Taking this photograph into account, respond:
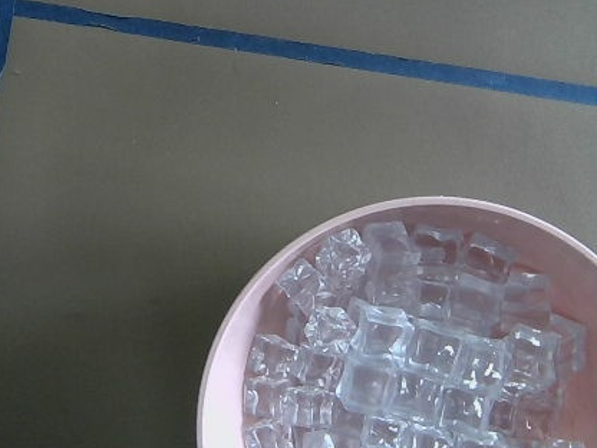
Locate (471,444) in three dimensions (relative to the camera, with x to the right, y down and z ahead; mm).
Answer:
(84, 107, 334)

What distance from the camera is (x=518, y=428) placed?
13.28 inches

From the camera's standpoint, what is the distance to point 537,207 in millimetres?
373

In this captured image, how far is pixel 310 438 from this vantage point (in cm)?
33.8

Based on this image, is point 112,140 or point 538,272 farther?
point 112,140

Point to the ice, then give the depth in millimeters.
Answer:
(428, 389), 331 millimeters

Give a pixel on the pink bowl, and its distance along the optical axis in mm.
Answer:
(226, 411), 319 mm

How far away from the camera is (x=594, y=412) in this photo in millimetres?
334

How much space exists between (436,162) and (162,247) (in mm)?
163

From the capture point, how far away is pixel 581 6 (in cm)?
36.1

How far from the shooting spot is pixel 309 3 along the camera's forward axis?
365 mm

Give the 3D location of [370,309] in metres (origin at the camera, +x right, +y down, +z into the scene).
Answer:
(0.035, 0.041, 0.329)

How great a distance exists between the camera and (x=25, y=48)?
0.373m

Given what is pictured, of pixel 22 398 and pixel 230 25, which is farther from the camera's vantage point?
pixel 22 398

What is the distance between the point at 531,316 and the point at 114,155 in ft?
0.786

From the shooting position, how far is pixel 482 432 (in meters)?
0.334

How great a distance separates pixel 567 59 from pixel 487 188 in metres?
0.082

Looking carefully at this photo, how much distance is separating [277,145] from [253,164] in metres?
0.018

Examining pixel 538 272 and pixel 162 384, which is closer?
pixel 538 272
